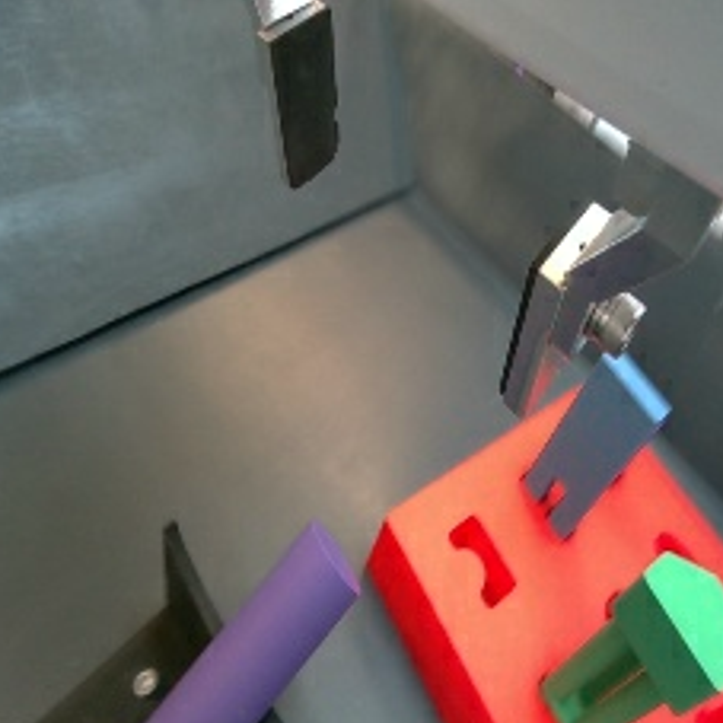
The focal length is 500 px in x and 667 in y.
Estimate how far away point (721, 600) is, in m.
0.209
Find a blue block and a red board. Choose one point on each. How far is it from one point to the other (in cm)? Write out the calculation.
Blue block: pixel (616, 412), depth: about 28.0 cm
Red board: pixel (472, 574), depth: about 29.9 cm
Difference across the image: about 10.8 cm
Depth difference = 29.9 - 28.0 = 1.9 cm
Straight-line distance = sqrt(difference across the image^2 + depth difference^2) = sqrt(10.8^2 + 1.9^2) = 11.0 cm
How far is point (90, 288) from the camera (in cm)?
36.2
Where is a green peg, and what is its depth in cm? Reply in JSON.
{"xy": [673, 638], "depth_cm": 19.7}
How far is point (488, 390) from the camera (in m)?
0.461
